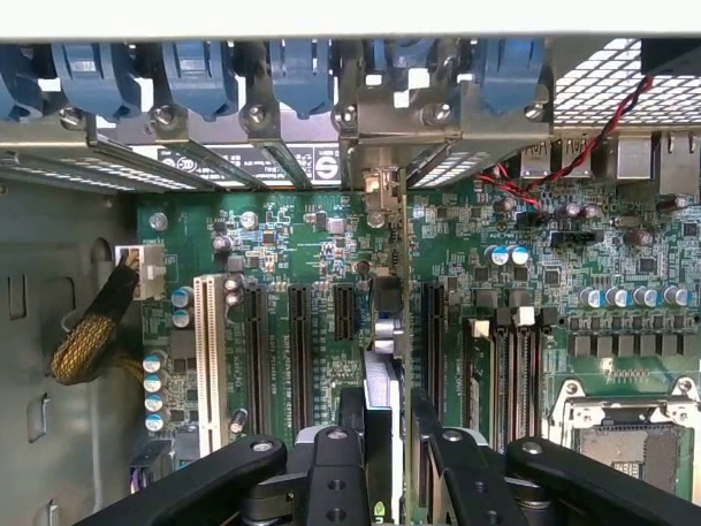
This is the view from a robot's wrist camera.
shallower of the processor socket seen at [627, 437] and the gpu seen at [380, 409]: the gpu
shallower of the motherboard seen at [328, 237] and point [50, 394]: point [50, 394]
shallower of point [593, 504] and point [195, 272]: point [593, 504]
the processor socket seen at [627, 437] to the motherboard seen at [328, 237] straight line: 172mm
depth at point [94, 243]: 188mm
